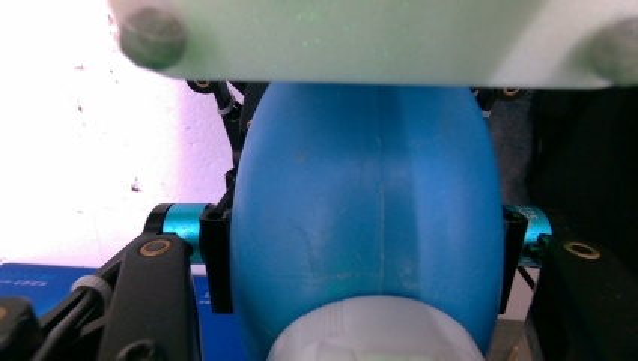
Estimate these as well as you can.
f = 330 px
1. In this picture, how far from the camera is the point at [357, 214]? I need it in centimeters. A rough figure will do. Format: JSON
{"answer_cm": 6}
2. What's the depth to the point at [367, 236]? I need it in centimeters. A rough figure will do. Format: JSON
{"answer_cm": 6}
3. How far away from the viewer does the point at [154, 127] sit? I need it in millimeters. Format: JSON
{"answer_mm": 266}
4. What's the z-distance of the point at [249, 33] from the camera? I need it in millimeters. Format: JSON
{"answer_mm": 41}
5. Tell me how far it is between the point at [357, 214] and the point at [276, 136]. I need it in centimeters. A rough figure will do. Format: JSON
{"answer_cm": 2}
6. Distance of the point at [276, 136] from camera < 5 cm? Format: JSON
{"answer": false}
